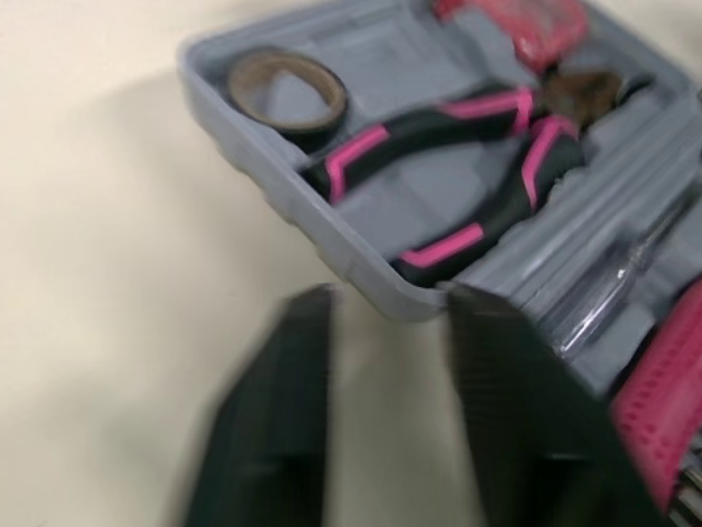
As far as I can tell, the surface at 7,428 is 0.108 metres from the camera.
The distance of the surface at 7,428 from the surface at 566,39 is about 0.239 metres.
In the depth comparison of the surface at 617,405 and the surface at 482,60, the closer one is the surface at 617,405.
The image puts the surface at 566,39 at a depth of 0.218 metres.
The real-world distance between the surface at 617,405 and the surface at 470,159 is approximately 0.088 metres.
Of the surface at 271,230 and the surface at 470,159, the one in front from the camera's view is the surface at 271,230.
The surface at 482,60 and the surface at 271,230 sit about 0.116 metres from each other.
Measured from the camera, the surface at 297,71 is 0.180 metres away.
